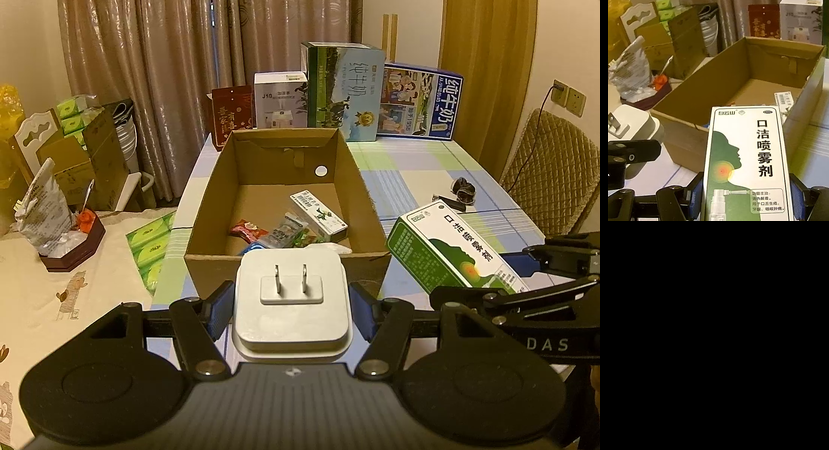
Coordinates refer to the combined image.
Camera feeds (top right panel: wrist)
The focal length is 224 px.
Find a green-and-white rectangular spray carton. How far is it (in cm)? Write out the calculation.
Pixel: (746, 171)
Edges: (704, 174), (788, 174)
Size in the image = 788 - 704 = 84 px
Actual size ~ 4.9 cm
Distance = focal length * actual size / size in the image = 224 * 4.9 / 84 = 13.1 cm
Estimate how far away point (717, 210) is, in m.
0.112
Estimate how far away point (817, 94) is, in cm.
48.4
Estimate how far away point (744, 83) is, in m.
0.604
